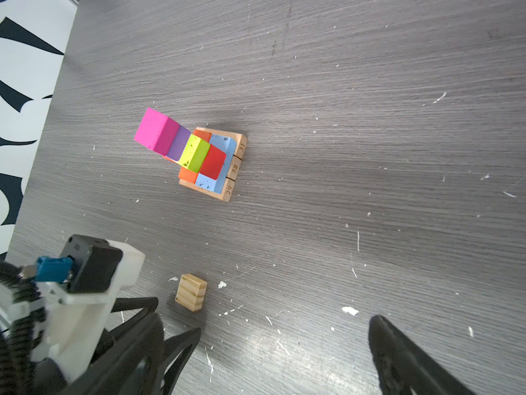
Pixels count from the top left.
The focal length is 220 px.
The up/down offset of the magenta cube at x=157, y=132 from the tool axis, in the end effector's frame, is 5.0 centimeters up.
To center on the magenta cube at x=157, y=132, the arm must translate left.
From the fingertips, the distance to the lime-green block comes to 15.8 centimeters.
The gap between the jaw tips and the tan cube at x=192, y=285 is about 18.3 centimeters.
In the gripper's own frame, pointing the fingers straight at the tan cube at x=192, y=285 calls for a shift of 8.2 centimeters left and 10.9 centimeters down.
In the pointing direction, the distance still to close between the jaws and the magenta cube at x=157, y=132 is 13.0 centimeters.
